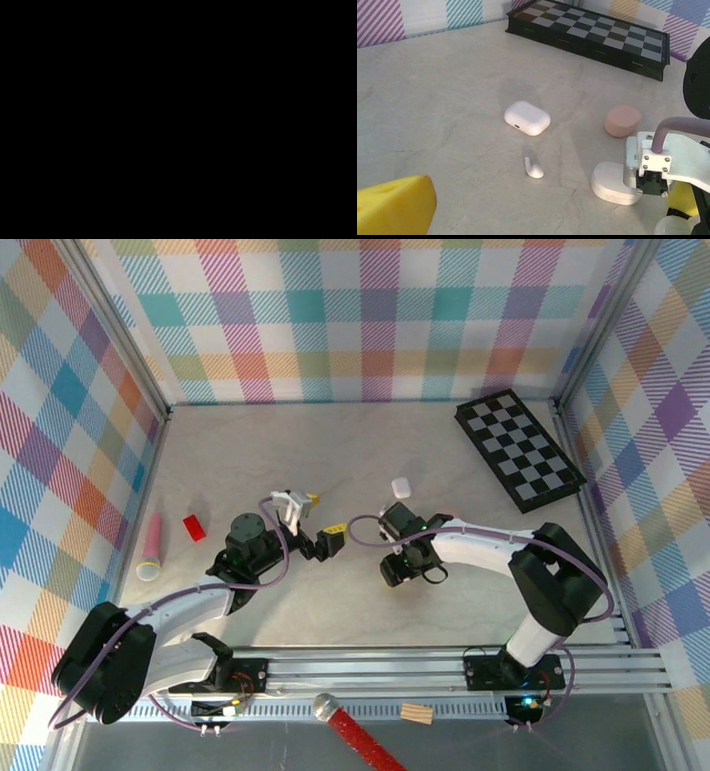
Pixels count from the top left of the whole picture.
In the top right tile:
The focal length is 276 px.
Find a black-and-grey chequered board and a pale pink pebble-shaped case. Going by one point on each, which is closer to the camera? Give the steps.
Black-and-grey chequered board: pixel (589, 33), depth ≈ 58.9 cm
Pale pink pebble-shaped case: pixel (623, 120), depth ≈ 39.0 cm
Depths: 39.0 < 58.9
Closer: pale pink pebble-shaped case
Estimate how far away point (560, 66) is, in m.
0.532
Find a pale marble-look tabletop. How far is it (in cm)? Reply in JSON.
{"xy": [436, 100], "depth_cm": 38.6}
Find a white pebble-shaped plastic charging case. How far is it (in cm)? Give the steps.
Pixel: (527, 117)
Edges: (507, 107), (546, 128)
Apparent size = sqrt((546 - 507)^2 + (128 - 107)^2) = 44 px
Actual size ≈ 6.0 cm
Distance from the camera = focal length * actual size / apparent size = 276 * 6.0 / 44 = 37.6 cm
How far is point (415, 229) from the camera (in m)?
0.082
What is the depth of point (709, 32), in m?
0.681
